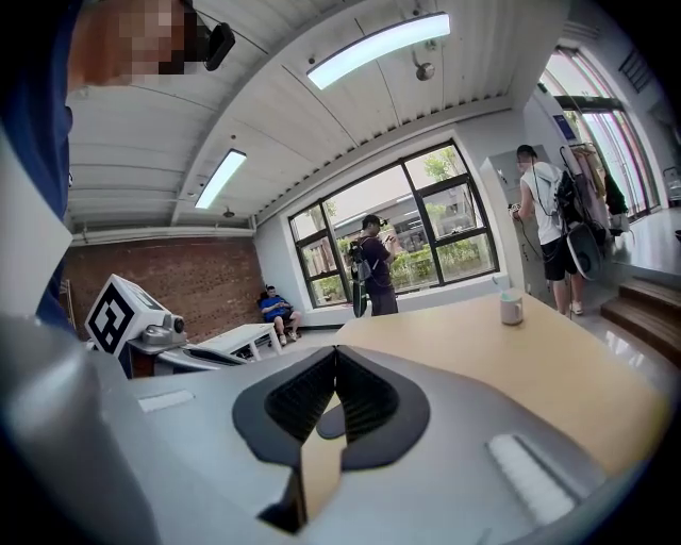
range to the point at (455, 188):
199 centimeters
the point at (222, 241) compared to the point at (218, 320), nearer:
The point at (218, 320)
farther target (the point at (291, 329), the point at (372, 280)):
The point at (291, 329)
